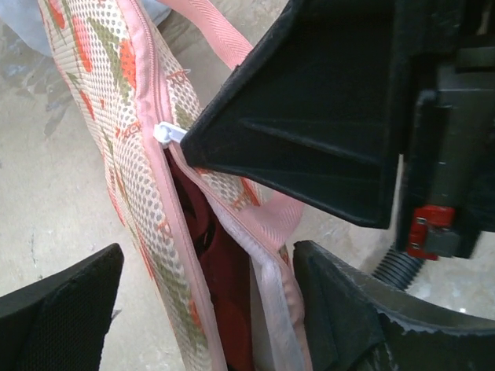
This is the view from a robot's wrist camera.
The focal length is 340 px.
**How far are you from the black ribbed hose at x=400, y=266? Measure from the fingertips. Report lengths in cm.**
Around 15.4 cm.

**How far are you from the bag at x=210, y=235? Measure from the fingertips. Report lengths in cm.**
Around 1.0 cm.

